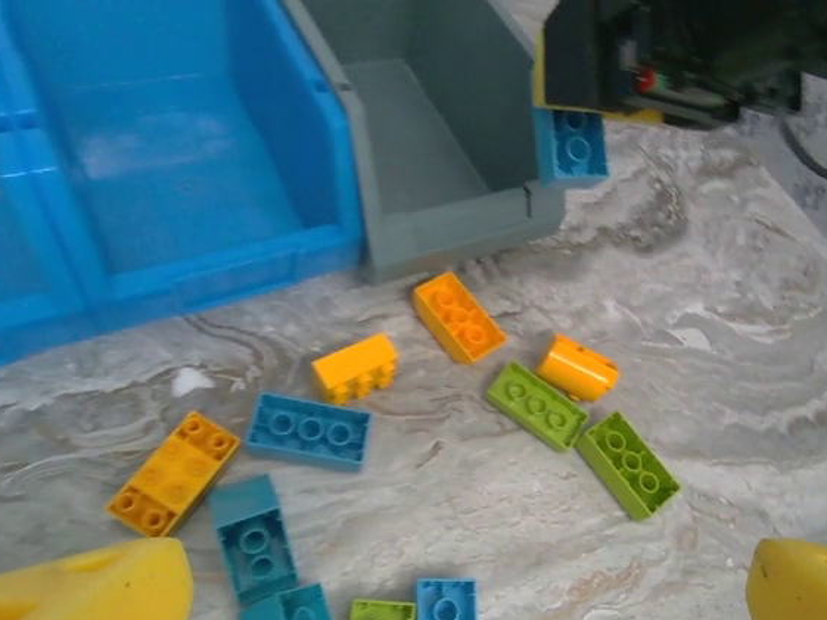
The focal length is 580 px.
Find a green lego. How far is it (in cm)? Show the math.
Pixel: (519, 393)
Endpoints: (497, 377), (578, 436)
Apparent size = √((578 − 497)² + (436 − 377)²) = 100 px
Actual size ≈ 6.6 cm
Depth = focal length × actual size / apparent size = 580 × 6.6 / 100 = 38.3 cm
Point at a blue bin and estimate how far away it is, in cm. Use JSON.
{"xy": [182, 128], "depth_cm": 42.3}
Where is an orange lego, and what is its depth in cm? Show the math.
Pixel: (162, 494)
Endpoints: (152, 456), (201, 499)
Apparent size = √((201 − 152)² + (499 − 456)²) = 65 px
Actual size ≈ 3.4 cm
Depth = focal length × actual size / apparent size = 580 × 3.4 / 65 = 30.3 cm
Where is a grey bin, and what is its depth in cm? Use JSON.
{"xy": [431, 74], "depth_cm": 49.2}
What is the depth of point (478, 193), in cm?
46.7
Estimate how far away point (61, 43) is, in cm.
38.3
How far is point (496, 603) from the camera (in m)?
0.323
